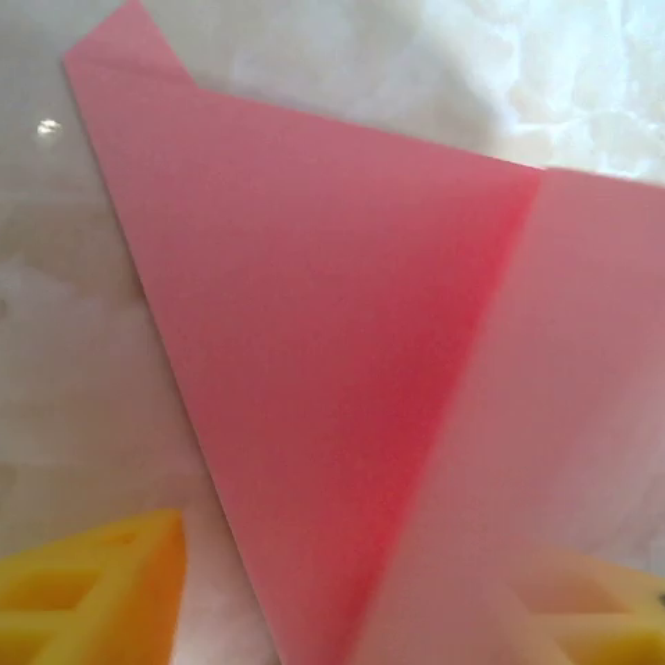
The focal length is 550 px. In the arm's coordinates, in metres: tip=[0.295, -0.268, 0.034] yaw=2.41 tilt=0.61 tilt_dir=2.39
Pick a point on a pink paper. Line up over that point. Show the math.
Pink paper: pixel (320, 257)
Where the gripper would land: (254, 480)
Offset right in the image: about 0.015 m
Offset up in the image: about 0.042 m
Image right, in the arm's axes = (cos(yaw), sin(yaw)) = (cos(2.41), sin(2.41)) = (-0.744, 0.668)
Image up, in the arm's axes = (-sin(yaw), cos(yaw)) = (-0.668, -0.744)
Move = offset right * image right + offset up * image up = 0.015 * (-0.744, 0.668) + 0.042 * (-0.668, -0.744) = (-0.039, -0.021) m
Goal = tip + move = (0.295, -0.268) + (-0.039, -0.021) = (0.256, -0.289) m
Length of the move = sqrt((-0.039)^2 + (-0.021)^2) = 0.044 m
Lined up to begin with (within 0.02 m)? 0.044 >= 0.02, so no
